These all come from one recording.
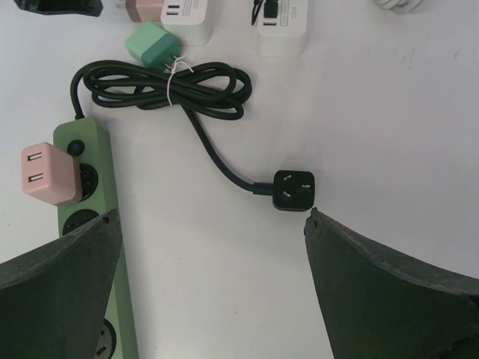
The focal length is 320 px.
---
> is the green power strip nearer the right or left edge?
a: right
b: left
b
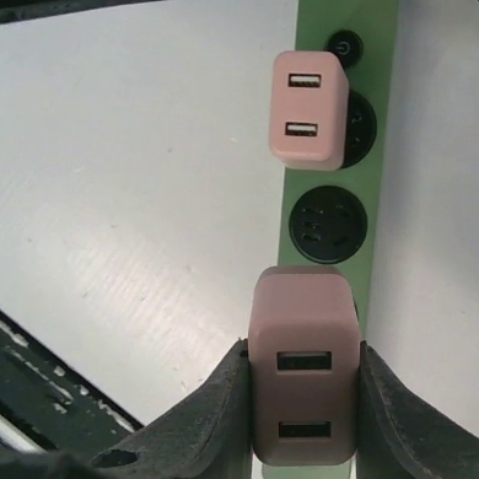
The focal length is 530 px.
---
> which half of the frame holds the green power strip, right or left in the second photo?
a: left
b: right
b
